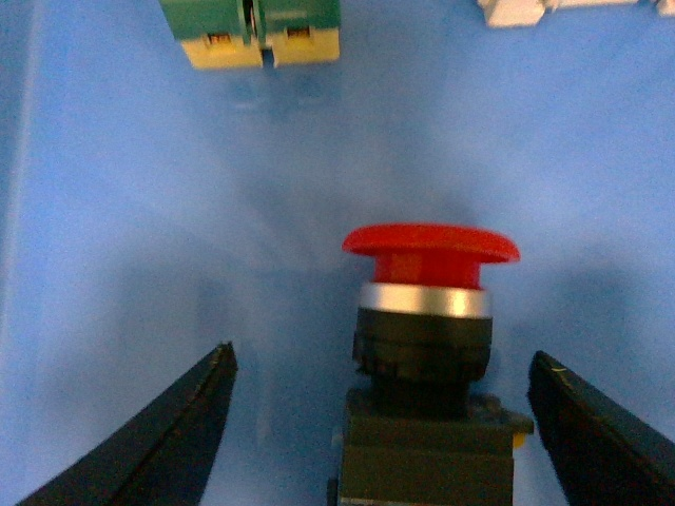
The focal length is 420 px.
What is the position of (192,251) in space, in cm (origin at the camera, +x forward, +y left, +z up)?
(11.7, 4.0, 0.2)

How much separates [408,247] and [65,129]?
110 millimetres

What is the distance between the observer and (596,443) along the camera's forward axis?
7.7 cm

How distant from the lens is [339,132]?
0.405ft

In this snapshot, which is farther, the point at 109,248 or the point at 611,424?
the point at 109,248

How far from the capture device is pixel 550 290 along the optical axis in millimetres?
114

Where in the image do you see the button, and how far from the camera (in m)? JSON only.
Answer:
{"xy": [431, 245], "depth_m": 0.084}

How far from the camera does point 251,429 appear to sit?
4.33 inches

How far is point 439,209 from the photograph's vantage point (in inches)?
4.68

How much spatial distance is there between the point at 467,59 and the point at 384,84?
27 mm

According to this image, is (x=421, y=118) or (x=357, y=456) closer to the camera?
(x=357, y=456)

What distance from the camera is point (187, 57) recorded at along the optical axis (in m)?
0.13

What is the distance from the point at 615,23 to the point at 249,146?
118 mm

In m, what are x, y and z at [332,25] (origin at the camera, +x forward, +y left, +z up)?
(0.116, 0.001, 0.065)

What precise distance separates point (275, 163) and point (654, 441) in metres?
0.11

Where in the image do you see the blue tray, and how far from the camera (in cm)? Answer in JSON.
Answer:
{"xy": [138, 210], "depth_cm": 12.0}

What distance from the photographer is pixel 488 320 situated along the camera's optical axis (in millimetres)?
90

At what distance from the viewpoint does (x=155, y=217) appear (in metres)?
0.12
